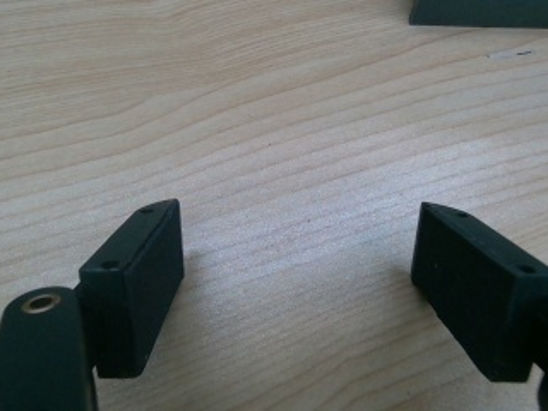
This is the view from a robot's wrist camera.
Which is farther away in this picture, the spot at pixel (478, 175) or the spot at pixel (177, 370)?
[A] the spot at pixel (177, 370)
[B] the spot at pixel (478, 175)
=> B
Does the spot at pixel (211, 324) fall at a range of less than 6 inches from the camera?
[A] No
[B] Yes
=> B
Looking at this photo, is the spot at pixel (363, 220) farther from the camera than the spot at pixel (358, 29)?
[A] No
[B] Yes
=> A
